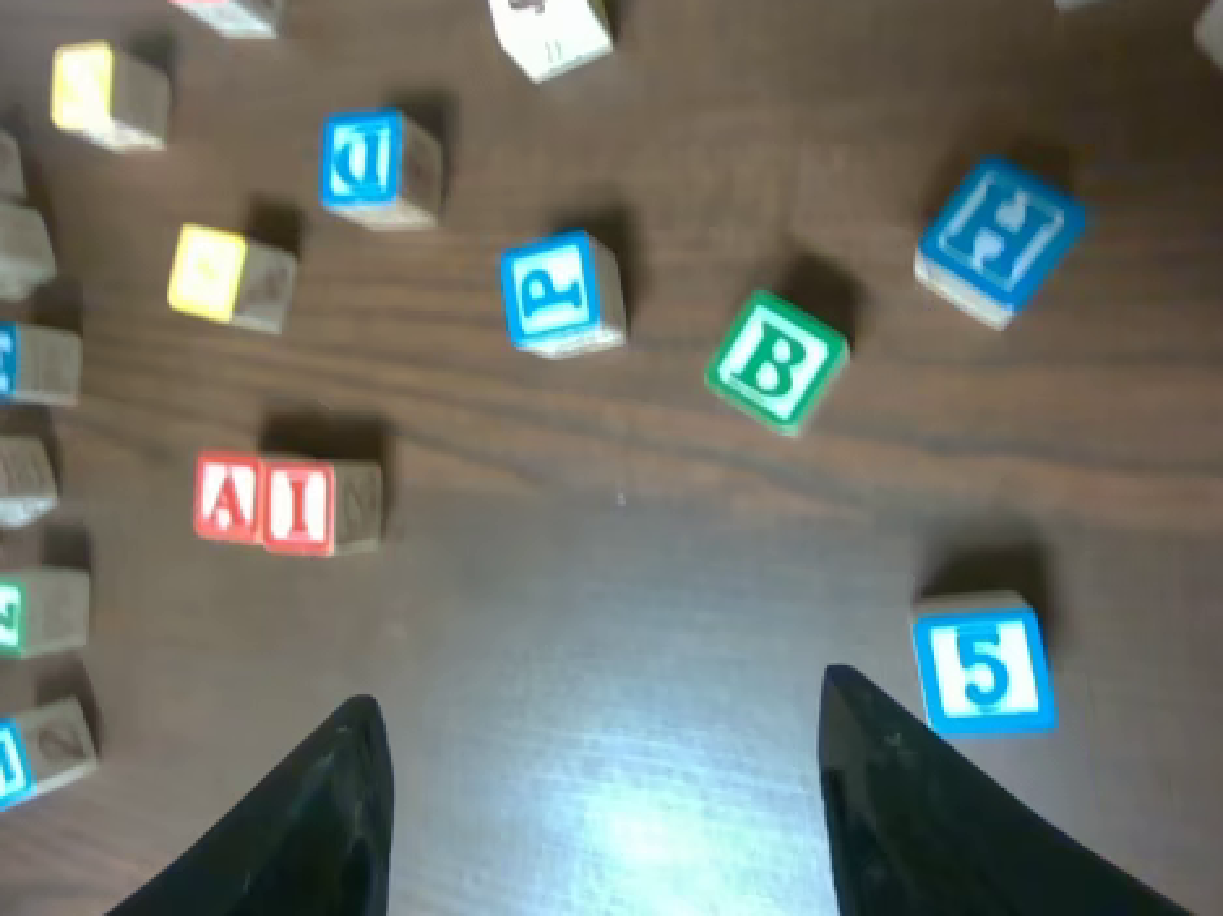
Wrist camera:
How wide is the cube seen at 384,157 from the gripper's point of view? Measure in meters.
0.041 metres
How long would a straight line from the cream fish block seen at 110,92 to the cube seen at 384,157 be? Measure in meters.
0.131 metres
